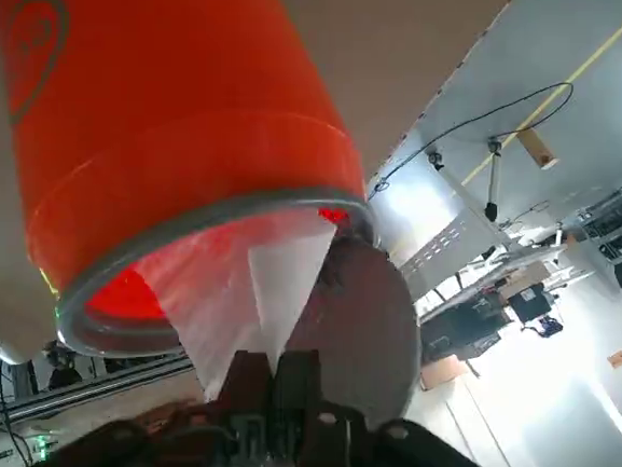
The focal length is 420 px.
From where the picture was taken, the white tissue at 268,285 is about 6.1 in away.
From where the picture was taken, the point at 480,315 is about 97.1 in away.
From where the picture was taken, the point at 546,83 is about 84.6 in away.
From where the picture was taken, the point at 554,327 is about 165.4 in away.
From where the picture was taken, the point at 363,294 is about 8.6 in away.
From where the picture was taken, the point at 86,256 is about 5.9 in away.
